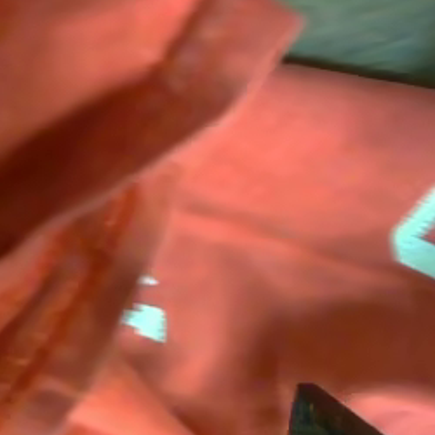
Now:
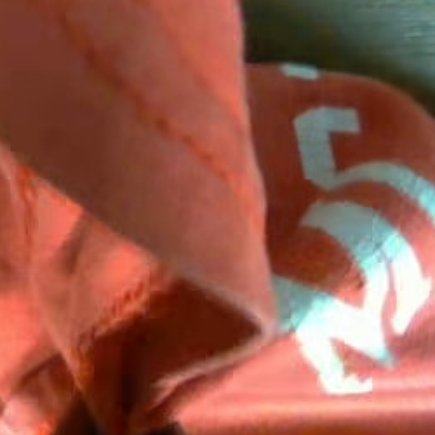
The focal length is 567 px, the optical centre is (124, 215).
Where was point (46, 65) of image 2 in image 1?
out of view
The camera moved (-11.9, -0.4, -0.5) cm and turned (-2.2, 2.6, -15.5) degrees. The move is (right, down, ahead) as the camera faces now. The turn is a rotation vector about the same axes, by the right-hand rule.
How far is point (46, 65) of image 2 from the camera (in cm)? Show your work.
In image 1: out of view, so can't triangulate
Estimated depth ≈ 9.5 cm
